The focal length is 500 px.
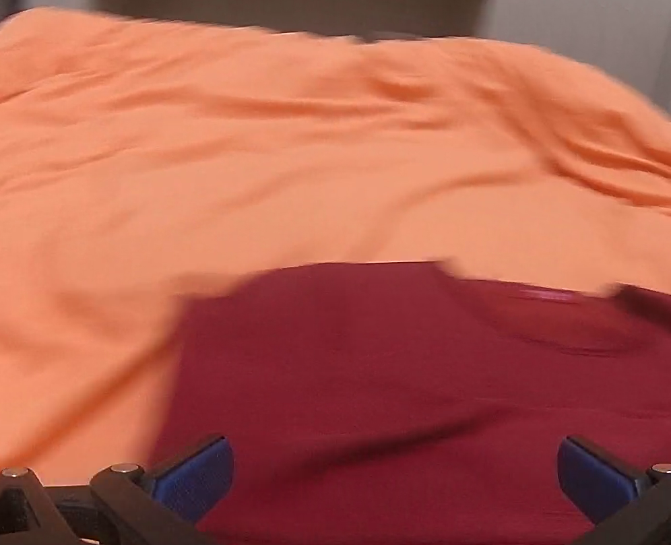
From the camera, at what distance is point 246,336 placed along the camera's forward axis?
0.976ft

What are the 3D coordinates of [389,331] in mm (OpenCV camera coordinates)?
(34, 37, 319)

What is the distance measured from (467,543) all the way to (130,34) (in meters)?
1.08

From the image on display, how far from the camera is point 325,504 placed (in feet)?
0.69

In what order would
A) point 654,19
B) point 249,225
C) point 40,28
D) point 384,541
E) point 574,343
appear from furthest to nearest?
point 654,19 > point 40,28 > point 249,225 > point 574,343 > point 384,541

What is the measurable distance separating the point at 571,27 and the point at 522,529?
67.45 inches

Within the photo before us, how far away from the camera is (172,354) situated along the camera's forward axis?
281mm

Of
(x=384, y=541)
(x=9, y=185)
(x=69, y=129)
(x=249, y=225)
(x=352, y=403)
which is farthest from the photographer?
(x=69, y=129)

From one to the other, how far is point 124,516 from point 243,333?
223 mm

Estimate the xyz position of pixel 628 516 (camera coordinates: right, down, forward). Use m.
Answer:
(0.049, 0.041, 0.067)

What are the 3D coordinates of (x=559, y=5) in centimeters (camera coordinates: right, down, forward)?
(70.9, -91.8, 139.1)

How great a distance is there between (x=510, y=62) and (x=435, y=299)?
552mm

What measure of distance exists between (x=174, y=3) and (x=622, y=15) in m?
1.56

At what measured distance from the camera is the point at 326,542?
19.1cm

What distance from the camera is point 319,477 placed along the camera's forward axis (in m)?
0.23

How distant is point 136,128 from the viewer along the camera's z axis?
648 mm

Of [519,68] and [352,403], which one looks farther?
[519,68]

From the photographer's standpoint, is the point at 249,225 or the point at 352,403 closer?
the point at 352,403

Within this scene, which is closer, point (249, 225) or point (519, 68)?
point (249, 225)

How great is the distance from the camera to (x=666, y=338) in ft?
1.08

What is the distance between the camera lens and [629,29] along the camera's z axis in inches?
55.17

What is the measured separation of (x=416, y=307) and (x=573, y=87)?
1.836ft

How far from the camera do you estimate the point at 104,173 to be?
525 mm
